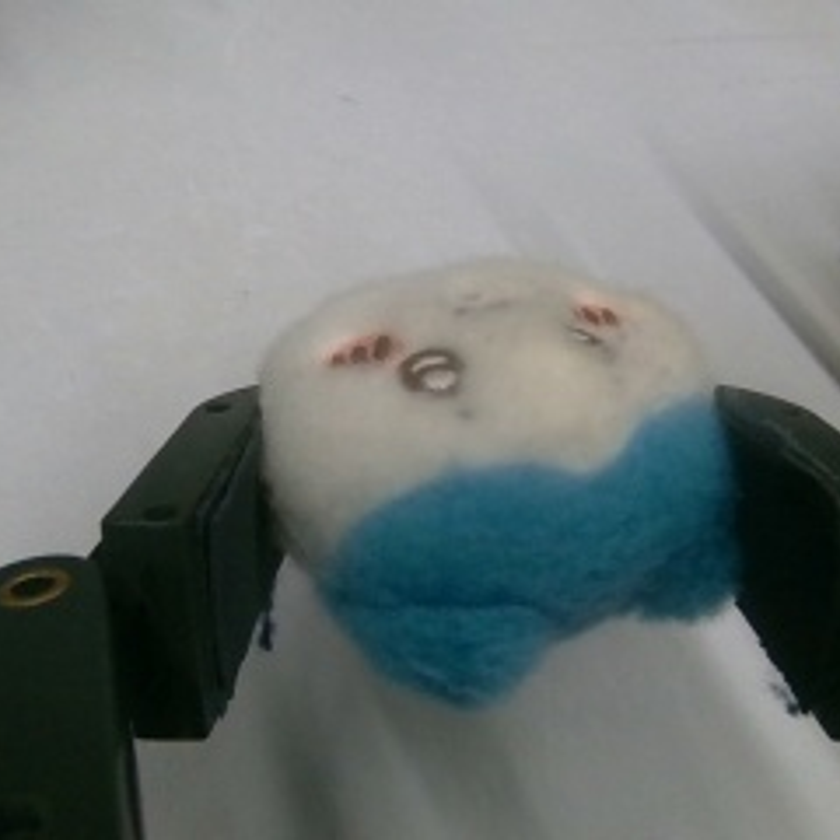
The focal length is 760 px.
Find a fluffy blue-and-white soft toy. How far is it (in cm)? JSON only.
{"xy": [498, 474], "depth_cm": 7.9}
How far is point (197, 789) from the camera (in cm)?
11.4
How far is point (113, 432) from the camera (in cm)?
14.4
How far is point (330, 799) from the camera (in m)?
0.118
